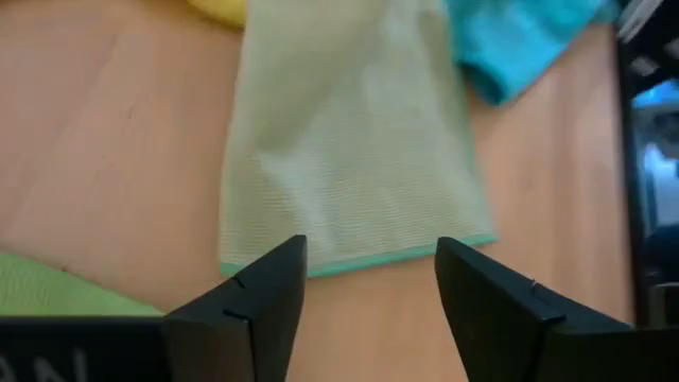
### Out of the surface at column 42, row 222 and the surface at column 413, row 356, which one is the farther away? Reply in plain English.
Between the surface at column 42, row 222 and the surface at column 413, row 356, the more distant from the lens is the surface at column 413, row 356.

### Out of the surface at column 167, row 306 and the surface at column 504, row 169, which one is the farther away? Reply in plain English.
Between the surface at column 167, row 306 and the surface at column 504, row 169, the more distant from the lens is the surface at column 504, row 169.

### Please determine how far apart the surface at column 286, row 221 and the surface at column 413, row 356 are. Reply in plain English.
Between the surface at column 286, row 221 and the surface at column 413, row 356, the distance is 4.3 inches.

